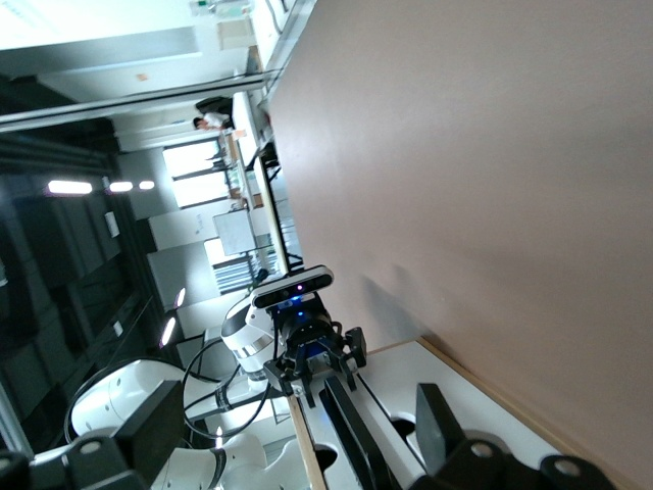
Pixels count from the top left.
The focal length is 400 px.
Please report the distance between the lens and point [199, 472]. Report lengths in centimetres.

~83.4 cm

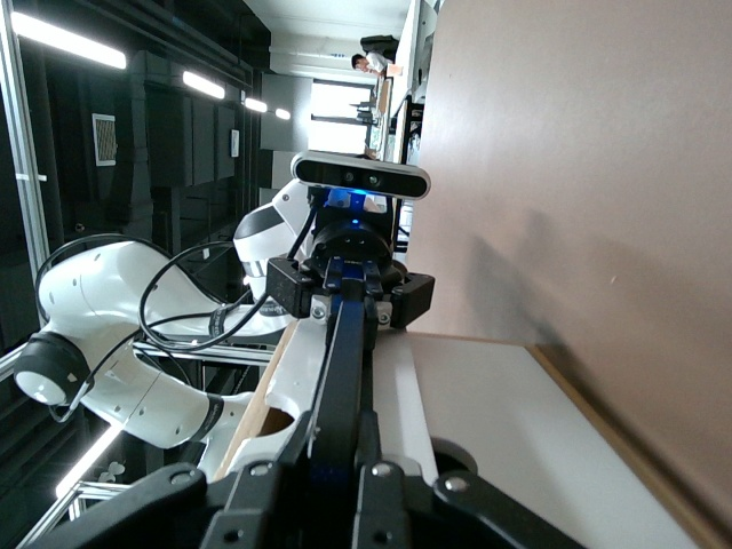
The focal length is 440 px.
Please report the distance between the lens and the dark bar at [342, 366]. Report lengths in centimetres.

~18.1 cm

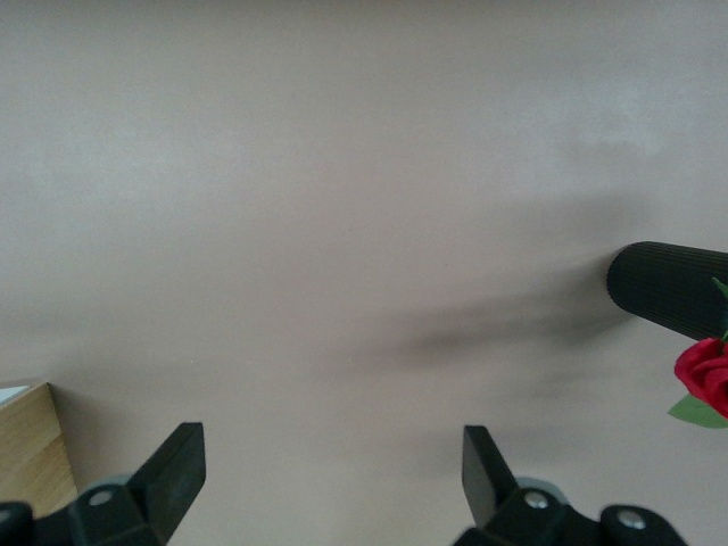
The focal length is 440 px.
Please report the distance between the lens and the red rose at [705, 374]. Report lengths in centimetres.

~21.8 cm

